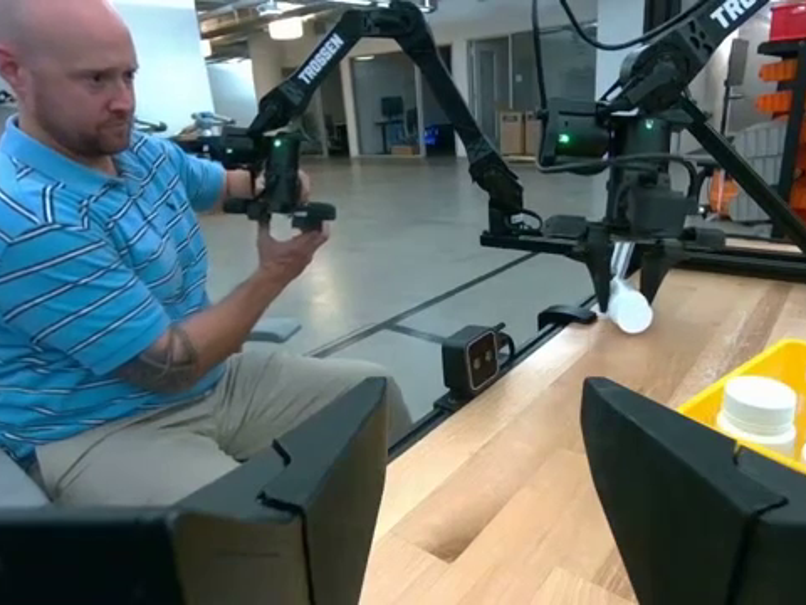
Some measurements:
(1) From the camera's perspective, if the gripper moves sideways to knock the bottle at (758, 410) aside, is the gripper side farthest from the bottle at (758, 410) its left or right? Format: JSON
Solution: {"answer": "left"}
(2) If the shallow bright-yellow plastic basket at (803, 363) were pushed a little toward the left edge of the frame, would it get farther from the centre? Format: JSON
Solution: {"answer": "no"}
